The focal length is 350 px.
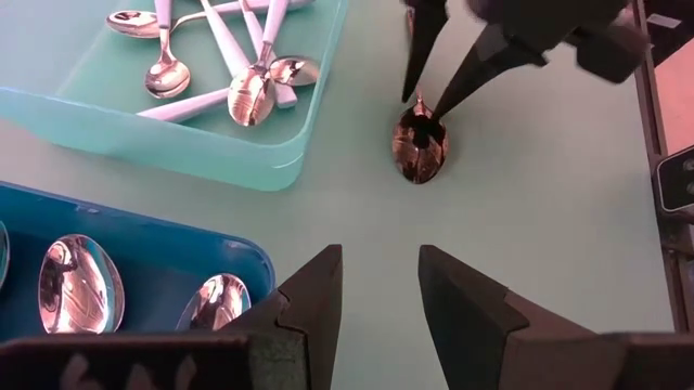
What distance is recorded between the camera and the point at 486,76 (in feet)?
0.740

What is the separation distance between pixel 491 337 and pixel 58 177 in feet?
0.831

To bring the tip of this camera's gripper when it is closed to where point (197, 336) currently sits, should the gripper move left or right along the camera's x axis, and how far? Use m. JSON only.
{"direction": "left", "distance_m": 0.026}

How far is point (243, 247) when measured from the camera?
148 mm

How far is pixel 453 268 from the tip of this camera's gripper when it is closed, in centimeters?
2.8

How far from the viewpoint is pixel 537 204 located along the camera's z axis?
243mm

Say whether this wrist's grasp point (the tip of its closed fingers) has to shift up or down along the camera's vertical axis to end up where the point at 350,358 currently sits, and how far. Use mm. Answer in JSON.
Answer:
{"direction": "down", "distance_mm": 68}

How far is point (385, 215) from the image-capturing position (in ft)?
0.741

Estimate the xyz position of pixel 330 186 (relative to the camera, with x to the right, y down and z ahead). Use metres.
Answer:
(-0.013, -0.008, 0.229)

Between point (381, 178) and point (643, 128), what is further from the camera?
point (643, 128)

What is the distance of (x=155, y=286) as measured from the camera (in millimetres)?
190

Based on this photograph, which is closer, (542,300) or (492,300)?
(492,300)

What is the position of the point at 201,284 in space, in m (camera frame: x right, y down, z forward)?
(-0.082, 0.048, 0.194)

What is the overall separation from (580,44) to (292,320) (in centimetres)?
21.5

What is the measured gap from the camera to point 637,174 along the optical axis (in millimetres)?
264

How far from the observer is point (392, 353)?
0.634 ft

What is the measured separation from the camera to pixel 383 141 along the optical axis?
0.248 meters

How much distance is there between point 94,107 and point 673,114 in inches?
16.37

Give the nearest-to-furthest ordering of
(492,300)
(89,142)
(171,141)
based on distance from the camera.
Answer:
(492,300)
(171,141)
(89,142)

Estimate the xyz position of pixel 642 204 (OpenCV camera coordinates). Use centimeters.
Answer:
(21.4, 0.4, 25.4)

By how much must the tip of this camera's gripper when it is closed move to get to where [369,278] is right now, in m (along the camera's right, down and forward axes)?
(0.001, 0.029, 0.099)

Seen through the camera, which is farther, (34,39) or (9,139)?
(34,39)

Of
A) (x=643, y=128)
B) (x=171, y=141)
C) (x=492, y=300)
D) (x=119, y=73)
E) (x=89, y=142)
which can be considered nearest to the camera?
(x=492, y=300)

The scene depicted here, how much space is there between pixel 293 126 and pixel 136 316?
0.147m

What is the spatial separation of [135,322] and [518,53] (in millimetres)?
259

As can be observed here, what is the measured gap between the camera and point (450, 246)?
0.730 feet

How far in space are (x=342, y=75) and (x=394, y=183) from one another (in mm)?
96
